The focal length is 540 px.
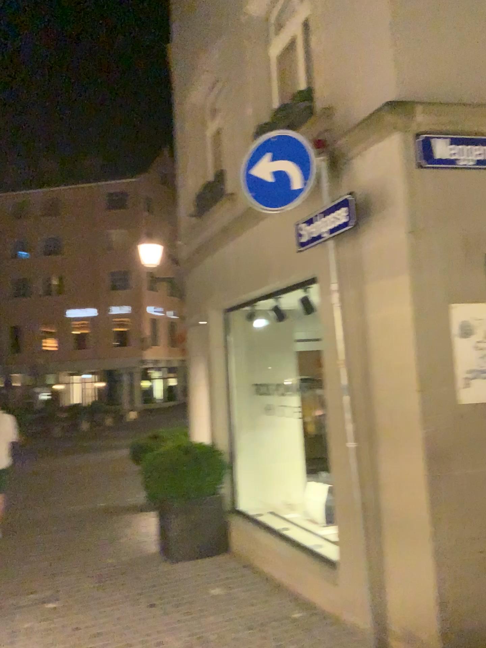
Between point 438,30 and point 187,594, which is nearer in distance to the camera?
point 438,30

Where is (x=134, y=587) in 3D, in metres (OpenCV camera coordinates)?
(-0.92, 2.30, 4.61)

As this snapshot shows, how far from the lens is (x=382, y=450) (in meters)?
3.36

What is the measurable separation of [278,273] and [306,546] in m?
2.30

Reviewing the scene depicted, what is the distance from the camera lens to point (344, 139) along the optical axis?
3.55 m

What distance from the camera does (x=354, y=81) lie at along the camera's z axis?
3715 millimetres

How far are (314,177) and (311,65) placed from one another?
1030mm

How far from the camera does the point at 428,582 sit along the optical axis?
301 cm

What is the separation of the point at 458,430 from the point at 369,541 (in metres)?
1.00

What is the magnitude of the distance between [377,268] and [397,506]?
4.75ft

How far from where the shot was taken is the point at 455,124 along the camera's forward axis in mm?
3133

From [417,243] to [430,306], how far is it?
0.37m

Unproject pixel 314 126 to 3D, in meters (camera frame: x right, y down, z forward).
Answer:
(0.55, -1.46, 4.14)

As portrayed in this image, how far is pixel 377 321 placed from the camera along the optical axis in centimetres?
336

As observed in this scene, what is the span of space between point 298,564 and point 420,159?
3233mm

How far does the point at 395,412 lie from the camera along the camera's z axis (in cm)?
325

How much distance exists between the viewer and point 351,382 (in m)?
3.35

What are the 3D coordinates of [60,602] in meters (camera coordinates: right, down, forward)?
(-1.47, 2.31, 4.39)

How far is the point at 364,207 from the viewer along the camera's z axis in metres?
3.37
